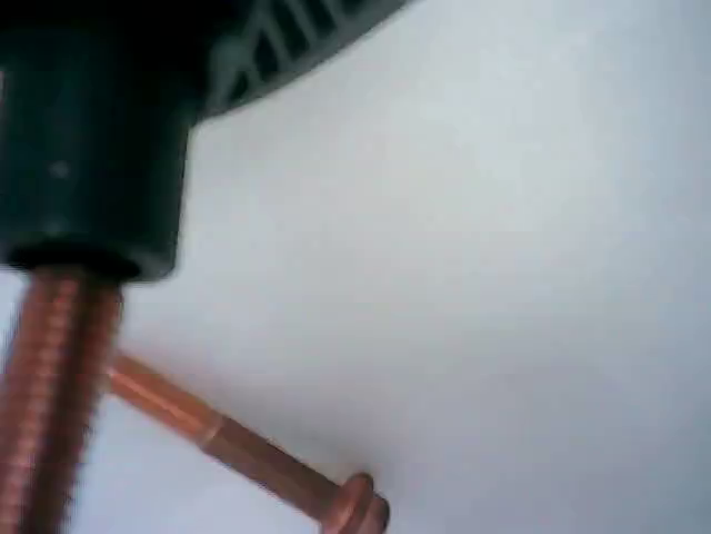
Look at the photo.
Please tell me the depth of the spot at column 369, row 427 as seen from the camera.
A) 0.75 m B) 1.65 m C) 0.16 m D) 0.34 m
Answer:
C
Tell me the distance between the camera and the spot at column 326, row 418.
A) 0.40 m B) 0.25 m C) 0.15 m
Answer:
C
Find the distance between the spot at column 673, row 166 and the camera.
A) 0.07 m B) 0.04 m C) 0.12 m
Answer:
C
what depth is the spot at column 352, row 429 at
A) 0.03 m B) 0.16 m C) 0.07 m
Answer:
B
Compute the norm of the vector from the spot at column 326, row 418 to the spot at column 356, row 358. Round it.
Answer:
0.02 m
